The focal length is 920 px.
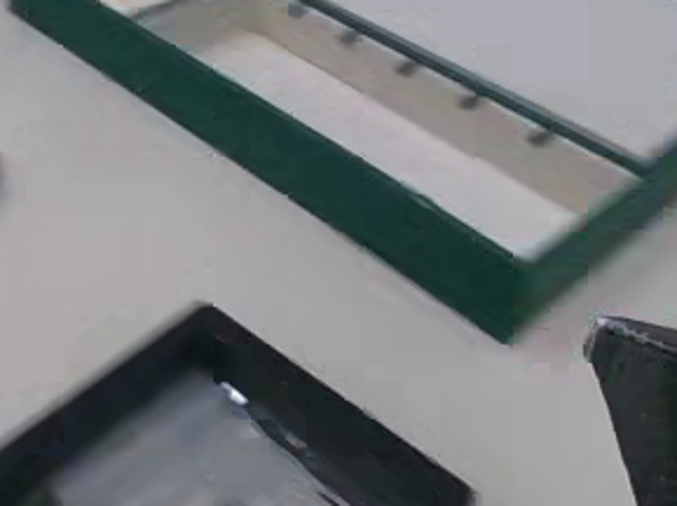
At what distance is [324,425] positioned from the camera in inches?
6.98

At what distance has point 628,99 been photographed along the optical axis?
26.5 centimetres

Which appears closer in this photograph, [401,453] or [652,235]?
[401,453]

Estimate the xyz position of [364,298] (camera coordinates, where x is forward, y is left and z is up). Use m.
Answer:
(0.225, -0.006, -0.012)

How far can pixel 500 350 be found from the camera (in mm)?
218

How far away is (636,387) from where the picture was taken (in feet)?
0.321

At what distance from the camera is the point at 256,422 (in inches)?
7.11

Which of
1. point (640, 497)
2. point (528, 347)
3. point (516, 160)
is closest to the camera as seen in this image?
point (640, 497)

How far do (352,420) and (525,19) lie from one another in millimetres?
168

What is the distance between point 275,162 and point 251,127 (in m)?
0.012

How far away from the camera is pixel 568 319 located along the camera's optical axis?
0.748 ft

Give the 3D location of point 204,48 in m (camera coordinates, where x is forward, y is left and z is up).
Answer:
(0.289, 0.043, 0.065)

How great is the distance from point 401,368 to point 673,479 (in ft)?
0.393

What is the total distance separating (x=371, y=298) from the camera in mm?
226

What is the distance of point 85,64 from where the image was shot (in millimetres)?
293

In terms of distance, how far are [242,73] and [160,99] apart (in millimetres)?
27

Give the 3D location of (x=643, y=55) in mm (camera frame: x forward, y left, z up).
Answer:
(285, -89, 58)

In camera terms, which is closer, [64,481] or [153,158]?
[64,481]

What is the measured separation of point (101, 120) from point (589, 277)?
0.145 metres

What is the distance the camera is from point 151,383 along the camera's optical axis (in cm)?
18.0

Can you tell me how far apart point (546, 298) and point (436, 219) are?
0.107 ft

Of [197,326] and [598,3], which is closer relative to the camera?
[197,326]

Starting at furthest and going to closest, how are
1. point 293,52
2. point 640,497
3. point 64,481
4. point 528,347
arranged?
point 293,52 > point 528,347 > point 64,481 > point 640,497
